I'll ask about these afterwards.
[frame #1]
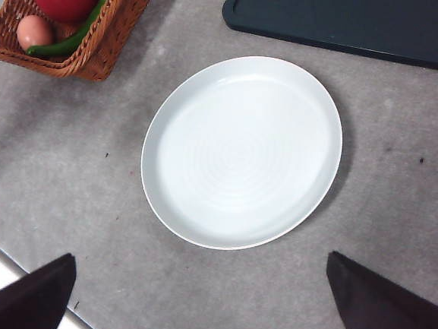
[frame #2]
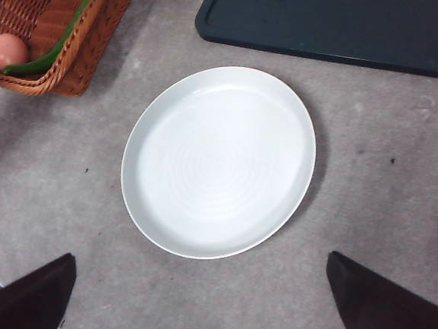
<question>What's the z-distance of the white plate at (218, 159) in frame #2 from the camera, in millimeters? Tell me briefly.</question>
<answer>Close to 327mm.</answer>
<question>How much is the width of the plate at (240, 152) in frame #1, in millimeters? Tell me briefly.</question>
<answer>Best guess: 186mm.</answer>
